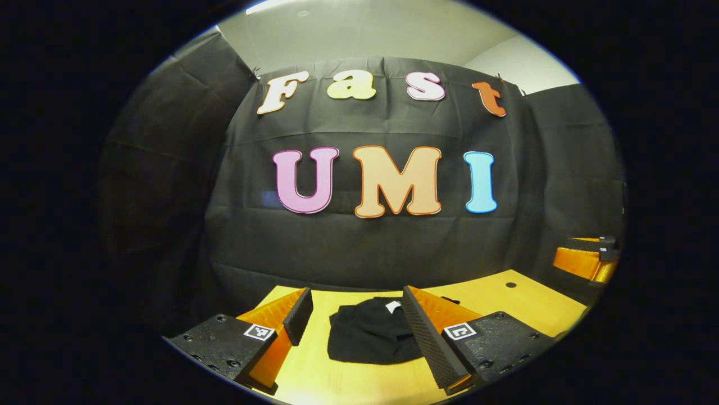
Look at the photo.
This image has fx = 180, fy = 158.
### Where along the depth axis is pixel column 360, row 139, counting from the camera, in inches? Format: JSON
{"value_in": 26.4}

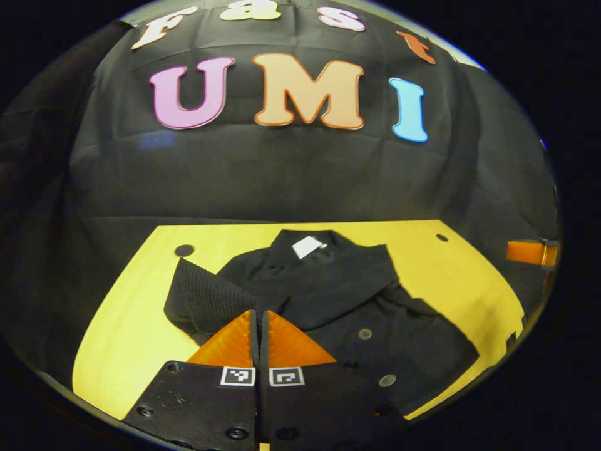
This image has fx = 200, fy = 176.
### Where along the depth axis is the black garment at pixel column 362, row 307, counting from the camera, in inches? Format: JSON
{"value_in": 12.1}

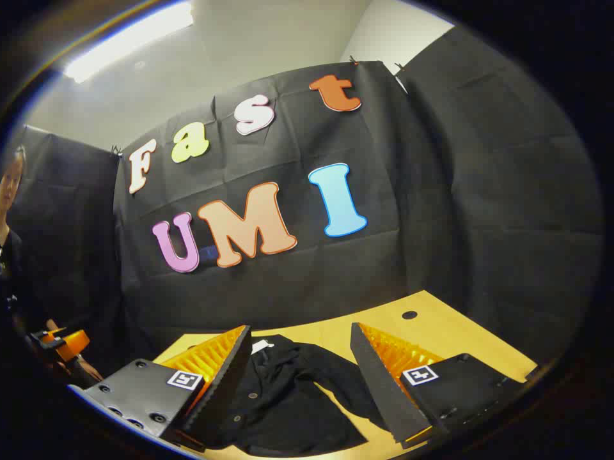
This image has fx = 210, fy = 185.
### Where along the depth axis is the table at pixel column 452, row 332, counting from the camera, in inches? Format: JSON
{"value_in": 16.0}

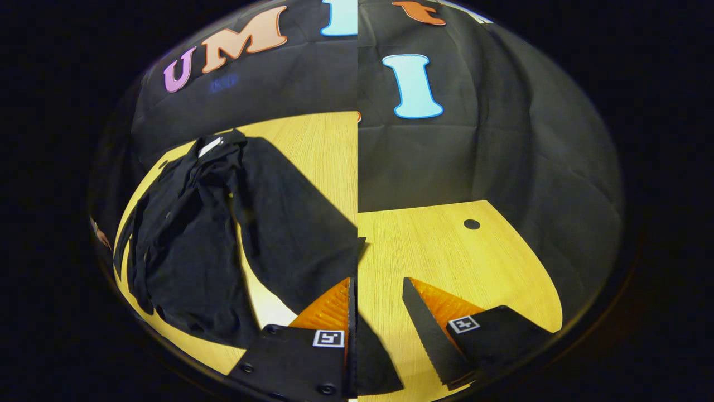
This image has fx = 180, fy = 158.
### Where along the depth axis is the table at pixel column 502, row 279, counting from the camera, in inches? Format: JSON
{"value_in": 10.9}

